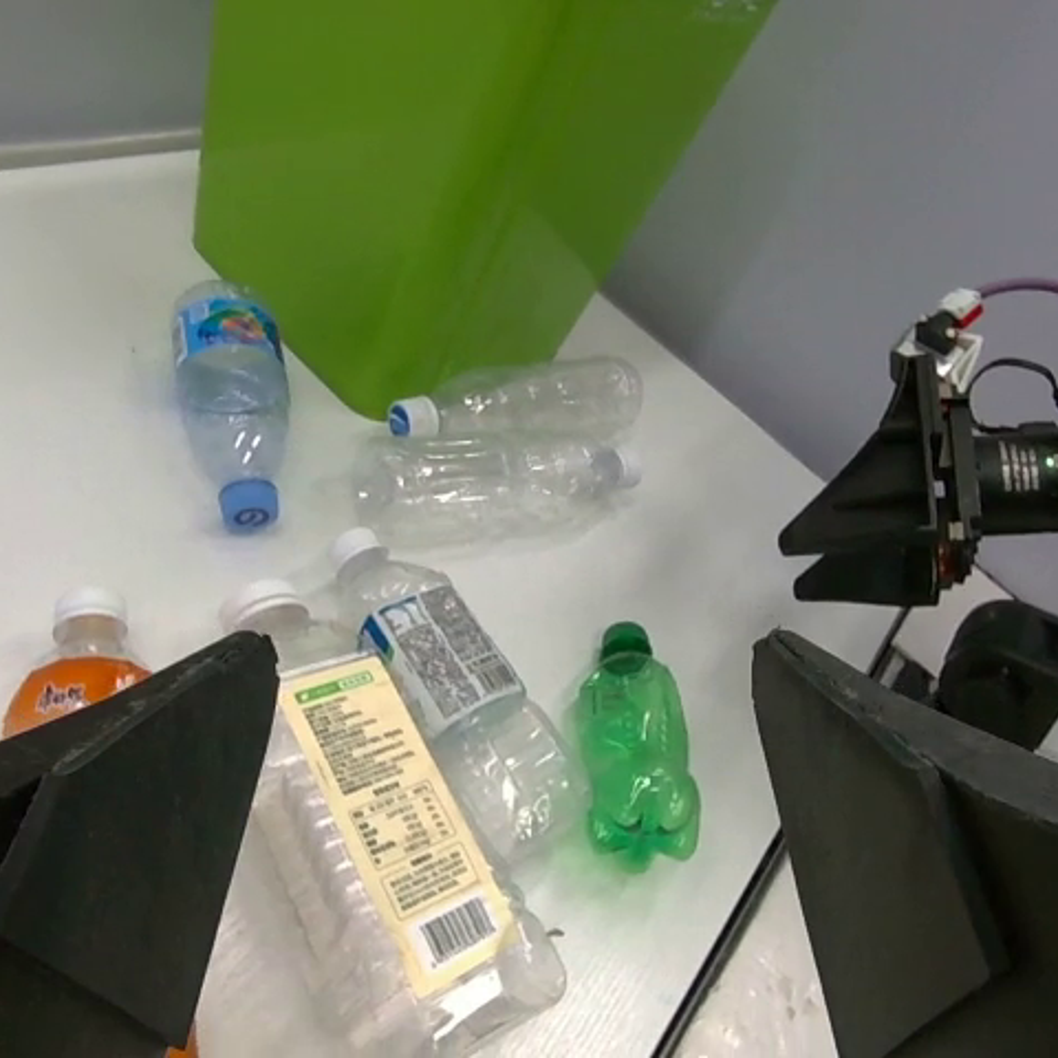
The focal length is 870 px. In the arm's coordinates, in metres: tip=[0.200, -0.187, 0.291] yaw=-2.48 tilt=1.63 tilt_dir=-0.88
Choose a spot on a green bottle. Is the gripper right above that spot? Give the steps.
Green bottle: at (631, 750)
Where the gripper would land: (242, 1034)
Error right in the image ≈ 0.169 m
Error up in the image ≈ 0.147 m
Image right, in the arm's axes = (cos(yaw), sin(yaw)) = (cos(-2.48), sin(-2.48)) = (-0.789, -0.614)
Image up, in the arm's axes = (-sin(yaw), cos(yaw)) = (0.614, -0.789)
Move = error right * image right + error up * image up = 0.169 * (-0.789, -0.614) + 0.147 * (0.614, -0.789) = (-0.043, -0.220) m
New position = tip + move = (0.200, -0.187) + (-0.043, -0.220) = (0.157, -0.407) m
Length of the move = sqrt((-0.043)^2 + (-0.220)^2) = 0.224 m
Lined up (within 0.02 m)? 0.224 >= 0.02, so no
